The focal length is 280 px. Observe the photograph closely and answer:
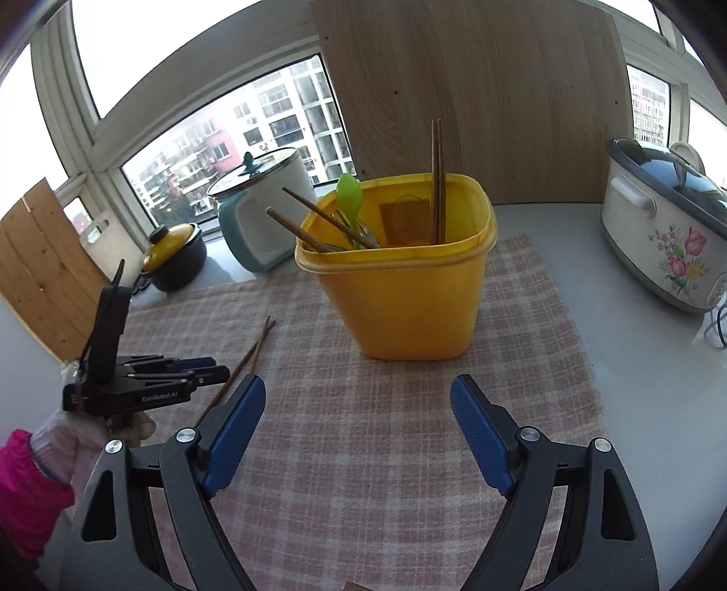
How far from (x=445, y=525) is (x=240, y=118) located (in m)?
0.713

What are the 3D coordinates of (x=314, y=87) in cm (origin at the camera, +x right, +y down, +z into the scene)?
(-8.4, -41.4, 41.6)

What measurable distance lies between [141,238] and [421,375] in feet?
2.741

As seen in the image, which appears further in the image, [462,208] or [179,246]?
[179,246]

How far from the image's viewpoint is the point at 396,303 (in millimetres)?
193

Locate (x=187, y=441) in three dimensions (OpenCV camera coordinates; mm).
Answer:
(-53, 43, 67)

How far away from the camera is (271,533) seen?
0.569ft

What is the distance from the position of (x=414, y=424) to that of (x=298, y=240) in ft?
0.582

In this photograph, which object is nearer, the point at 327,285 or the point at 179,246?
the point at 327,285

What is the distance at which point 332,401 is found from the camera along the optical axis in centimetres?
25.7

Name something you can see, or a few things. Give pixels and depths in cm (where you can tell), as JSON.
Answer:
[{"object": "yellow plastic utensil tub", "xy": [409, 299], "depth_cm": 18.7}, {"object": "yellow lid", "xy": [164, 246], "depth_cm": 45.0}, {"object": "green spoon", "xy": [348, 193], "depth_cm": 23.9}, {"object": "floral slow cooker", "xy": [663, 227]}, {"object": "wooden board", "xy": [477, 91], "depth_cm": 30.1}, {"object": "pink sleeve", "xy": [22, 482]}]

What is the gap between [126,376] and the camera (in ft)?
0.584

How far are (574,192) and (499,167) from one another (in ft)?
0.526

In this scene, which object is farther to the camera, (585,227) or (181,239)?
(181,239)

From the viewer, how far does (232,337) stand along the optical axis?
353 mm

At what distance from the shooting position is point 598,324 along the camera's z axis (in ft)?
0.726

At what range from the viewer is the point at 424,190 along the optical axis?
23.2 cm

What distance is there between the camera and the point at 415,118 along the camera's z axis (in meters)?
0.349
